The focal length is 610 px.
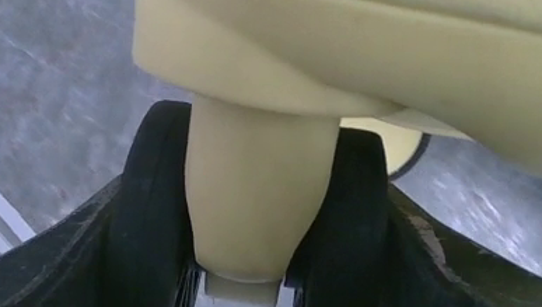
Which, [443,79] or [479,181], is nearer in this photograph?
[443,79]

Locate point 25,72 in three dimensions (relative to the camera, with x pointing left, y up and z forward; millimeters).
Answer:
(130, 43, 315)

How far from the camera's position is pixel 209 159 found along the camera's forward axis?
10.3 centimetres

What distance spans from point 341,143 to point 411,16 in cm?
4.5

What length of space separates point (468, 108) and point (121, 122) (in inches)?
10.08

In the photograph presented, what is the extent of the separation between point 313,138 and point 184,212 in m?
0.028

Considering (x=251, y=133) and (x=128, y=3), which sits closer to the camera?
(x=251, y=133)

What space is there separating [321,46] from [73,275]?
5.0 centimetres

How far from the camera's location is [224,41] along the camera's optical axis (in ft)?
0.275

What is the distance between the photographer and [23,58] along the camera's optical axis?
31.4cm

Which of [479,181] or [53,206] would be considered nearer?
[479,181]

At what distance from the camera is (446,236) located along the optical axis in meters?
0.103

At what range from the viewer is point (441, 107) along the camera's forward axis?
81 mm

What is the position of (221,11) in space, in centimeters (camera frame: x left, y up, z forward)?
(0.7, 1.9, 8.1)

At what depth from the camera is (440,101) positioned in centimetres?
8.0

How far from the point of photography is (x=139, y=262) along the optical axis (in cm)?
10.7

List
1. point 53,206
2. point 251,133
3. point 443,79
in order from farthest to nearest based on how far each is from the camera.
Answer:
point 53,206 → point 251,133 → point 443,79

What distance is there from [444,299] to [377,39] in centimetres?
3.6

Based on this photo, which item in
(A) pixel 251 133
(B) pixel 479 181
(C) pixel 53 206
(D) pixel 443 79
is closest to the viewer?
(D) pixel 443 79

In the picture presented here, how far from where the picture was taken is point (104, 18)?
0.299 metres

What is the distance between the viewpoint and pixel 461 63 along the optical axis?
0.075m

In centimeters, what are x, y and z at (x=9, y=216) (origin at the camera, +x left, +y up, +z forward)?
(14.9, -3.6, 34.4)
